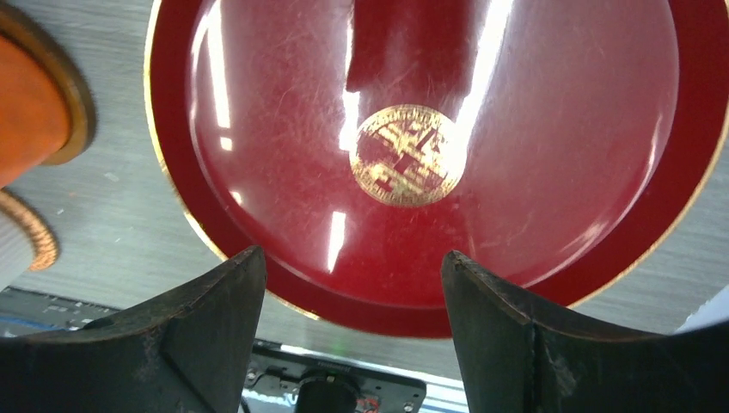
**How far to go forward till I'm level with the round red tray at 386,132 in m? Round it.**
around 0.10 m

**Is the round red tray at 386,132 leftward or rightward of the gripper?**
right

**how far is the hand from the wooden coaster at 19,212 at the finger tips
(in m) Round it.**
around 0.33 m

